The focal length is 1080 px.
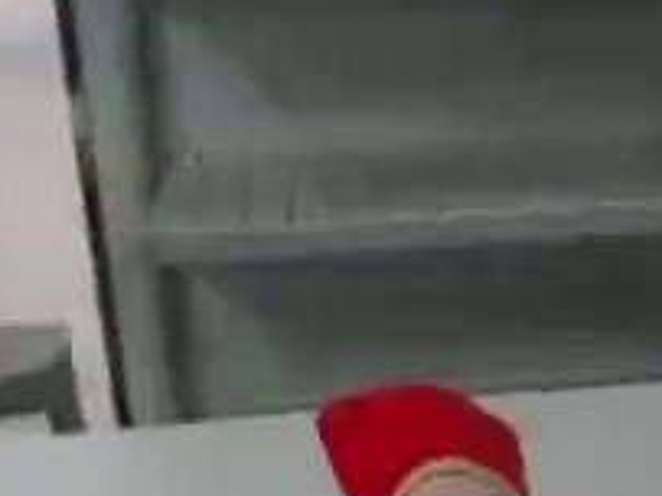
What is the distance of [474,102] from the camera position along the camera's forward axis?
1615 millimetres

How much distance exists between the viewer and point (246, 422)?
592 millimetres

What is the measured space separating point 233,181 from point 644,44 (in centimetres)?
63.8

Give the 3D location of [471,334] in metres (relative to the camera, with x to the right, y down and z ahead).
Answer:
(0.221, 0.136, 1.667)

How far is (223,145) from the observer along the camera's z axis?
5.357 ft

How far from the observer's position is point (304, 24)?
158.8 cm

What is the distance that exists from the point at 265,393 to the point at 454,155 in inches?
18.52

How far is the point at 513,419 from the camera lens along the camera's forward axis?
1.866 ft

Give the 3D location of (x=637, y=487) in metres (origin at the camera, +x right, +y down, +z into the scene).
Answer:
(0.144, 0.112, 0.485)

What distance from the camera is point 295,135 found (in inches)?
64.06

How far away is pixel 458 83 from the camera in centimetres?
160.9

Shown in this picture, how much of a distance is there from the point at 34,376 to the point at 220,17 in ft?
1.869

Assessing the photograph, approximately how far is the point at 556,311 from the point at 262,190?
1.680 ft

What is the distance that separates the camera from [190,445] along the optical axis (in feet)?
1.869

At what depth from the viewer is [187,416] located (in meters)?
1.699

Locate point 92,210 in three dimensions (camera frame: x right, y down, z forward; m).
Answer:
(-0.245, -0.036, 1.171)
